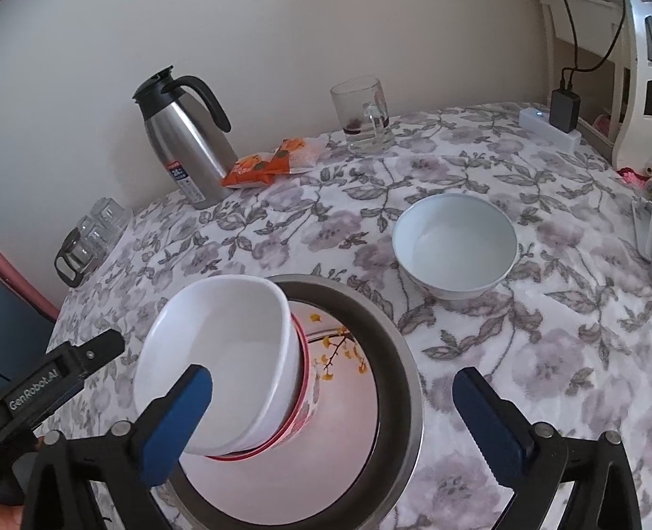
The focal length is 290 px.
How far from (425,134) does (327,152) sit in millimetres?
174

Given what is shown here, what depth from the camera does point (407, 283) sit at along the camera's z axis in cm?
27.9

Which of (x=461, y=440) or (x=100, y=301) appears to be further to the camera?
(x=100, y=301)

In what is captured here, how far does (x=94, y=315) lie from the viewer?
45.3 cm

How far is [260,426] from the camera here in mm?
114

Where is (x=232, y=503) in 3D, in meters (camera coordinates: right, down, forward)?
(-0.067, 0.167, 0.144)

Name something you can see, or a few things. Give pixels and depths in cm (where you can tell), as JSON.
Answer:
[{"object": "red-rimmed bowl", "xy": [301, 374], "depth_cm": 15.4}, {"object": "white bowl", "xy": [226, 346], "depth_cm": 20.0}, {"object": "plain cream wall", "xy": [278, 21]}, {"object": "glass mug", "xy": [365, 113]}, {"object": "large metal basin", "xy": [395, 365], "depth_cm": 17.5}]

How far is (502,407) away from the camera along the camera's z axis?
0.227ft

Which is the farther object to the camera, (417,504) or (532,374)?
(532,374)

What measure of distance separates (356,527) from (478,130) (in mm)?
540

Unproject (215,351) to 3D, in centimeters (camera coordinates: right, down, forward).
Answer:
(-8.3, 6.4, 19.8)

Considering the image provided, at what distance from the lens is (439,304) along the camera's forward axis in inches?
10.00

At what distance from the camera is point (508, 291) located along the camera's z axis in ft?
0.77

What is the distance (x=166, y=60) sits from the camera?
0.42 meters

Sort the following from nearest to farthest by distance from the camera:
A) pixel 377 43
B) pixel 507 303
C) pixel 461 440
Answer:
1. pixel 461 440
2. pixel 507 303
3. pixel 377 43

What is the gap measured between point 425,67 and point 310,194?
1.185 feet

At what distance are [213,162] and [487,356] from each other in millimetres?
497

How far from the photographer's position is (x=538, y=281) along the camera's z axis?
227 millimetres
